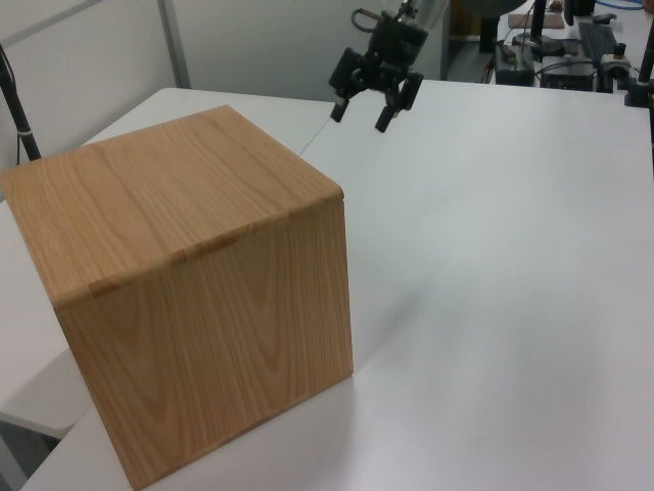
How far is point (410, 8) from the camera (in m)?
0.838
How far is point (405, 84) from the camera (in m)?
0.971
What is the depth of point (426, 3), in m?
0.840
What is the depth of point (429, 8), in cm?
84.5
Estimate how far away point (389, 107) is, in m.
0.974
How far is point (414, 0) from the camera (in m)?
0.839
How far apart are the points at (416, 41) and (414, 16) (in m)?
0.037
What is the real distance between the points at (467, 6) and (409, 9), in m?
0.094
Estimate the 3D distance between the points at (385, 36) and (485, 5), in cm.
16.5
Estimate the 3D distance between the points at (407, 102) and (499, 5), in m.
0.248
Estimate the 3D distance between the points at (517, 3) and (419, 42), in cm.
16.7
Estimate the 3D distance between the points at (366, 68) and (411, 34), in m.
0.078
